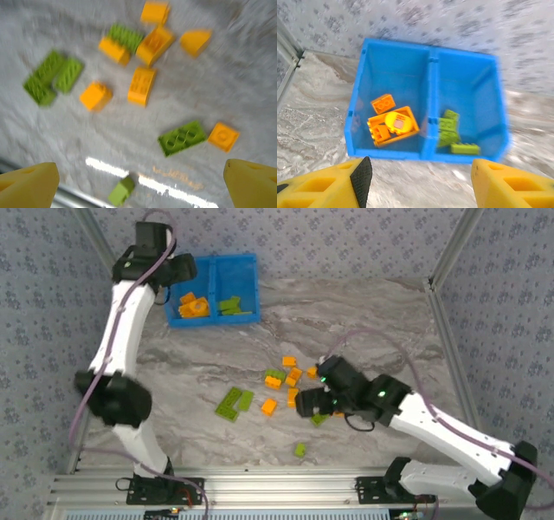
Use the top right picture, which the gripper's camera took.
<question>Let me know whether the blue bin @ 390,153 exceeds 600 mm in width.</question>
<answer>no</answer>
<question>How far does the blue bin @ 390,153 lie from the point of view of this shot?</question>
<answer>Looks like 334 mm.</answer>
